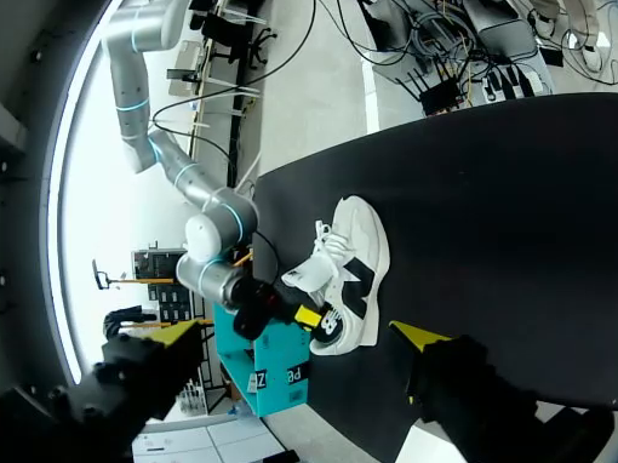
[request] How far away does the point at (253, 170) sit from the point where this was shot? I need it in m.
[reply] 2.93
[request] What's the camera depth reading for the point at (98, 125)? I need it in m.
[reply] 2.29
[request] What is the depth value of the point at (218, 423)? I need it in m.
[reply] 2.60
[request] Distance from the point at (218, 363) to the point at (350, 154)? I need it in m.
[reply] 3.80
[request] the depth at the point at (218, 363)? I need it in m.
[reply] 3.31
